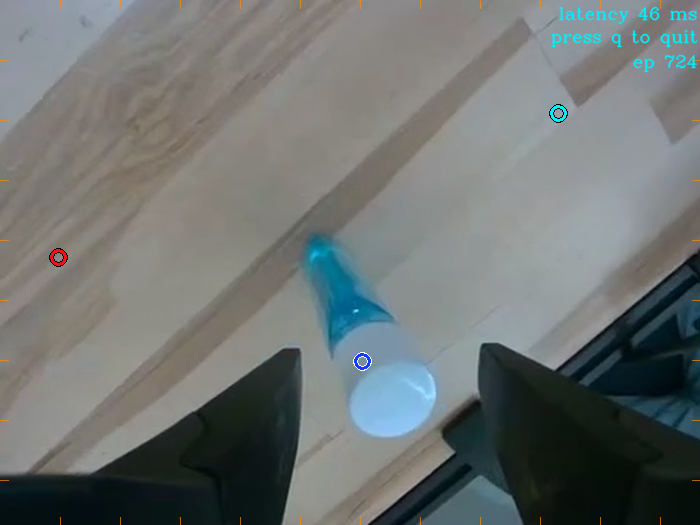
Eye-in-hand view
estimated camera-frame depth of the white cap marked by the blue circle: 12.1 centimeters.
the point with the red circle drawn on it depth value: 17.8 centimeters.
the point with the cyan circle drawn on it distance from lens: 19.7 centimeters.
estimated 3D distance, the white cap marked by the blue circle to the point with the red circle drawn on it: 12.6 centimeters.
